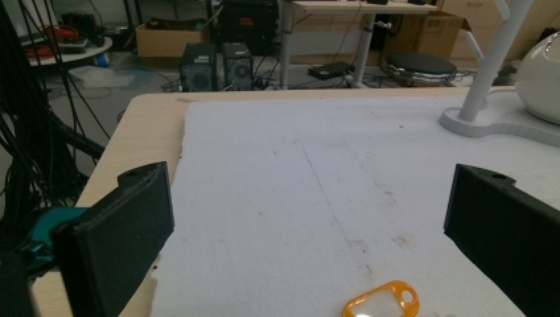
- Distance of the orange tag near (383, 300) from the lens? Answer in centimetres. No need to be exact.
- About 17 centimetres
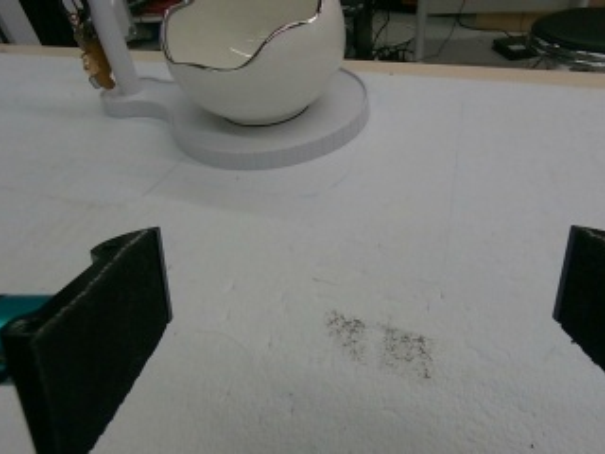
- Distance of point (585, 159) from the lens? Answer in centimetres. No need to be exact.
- About 27 centimetres
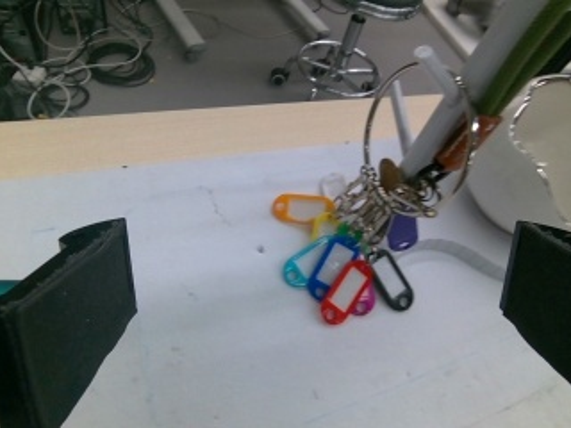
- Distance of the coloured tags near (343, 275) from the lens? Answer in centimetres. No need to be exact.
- About 26 centimetres
